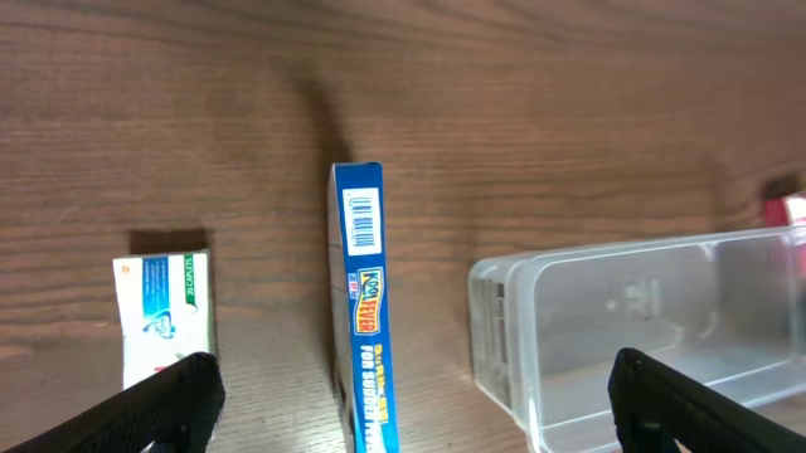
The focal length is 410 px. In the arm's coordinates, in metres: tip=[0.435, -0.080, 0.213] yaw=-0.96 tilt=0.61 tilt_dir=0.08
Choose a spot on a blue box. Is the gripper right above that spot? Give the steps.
Blue box: at (359, 295)
Where the gripper would land: (305, 287)
Gap right in the picture ≈ 0.017 m
Gap up in the picture ≈ 0.005 m
Picture right, in the arm's axes = (cos(yaw), sin(yaw)) = (cos(-0.96), sin(-0.96)) = (0.574, -0.819)
Picture up, in the arm's axes = (-sin(yaw), cos(yaw)) = (0.819, 0.574)
Move = gap right × picture right + gap up × picture up = 0.017 × (0.574, -0.819) + 0.005 × (0.819, 0.574) = (0.014, -0.011) m
Target = tip + move = (0.435, -0.080) + (0.014, -0.011) = (0.449, -0.091) m
Length of the move = √(0.014² + (-0.011)²) = 0.018 m
Lined up (within 0.02 m)? 0.018 < 0.02, so yes
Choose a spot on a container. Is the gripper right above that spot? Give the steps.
Container: at (689, 300)
Where the gripper would land: (305, 287)
Gap right in the picture ≈ 0.389 m
Gap up in the picture ≈ -0.020 m
Picture right, in the arm's axes = (cos(yaw), sin(yaw)) = (cos(-0.96), sin(-0.96)) = (0.574, -0.819)
Picture up, in the arm's axes = (-sin(yaw), cos(yaw)) = (0.819, 0.574)
Move = gap right × picture right + gap up × picture up = 0.389 × (0.574, -0.819) + (-0.020) × (0.819, 0.574) = (0.207, -0.330) m
Target = tip + move = (0.435, -0.080) + (0.207, -0.330) = (0.642, -0.410) m
Length of the move = √(0.207² + (-0.330)²) = 0.390 m
Lined up (within 0.02 m)? 0.390 ≥ 0.02, so no
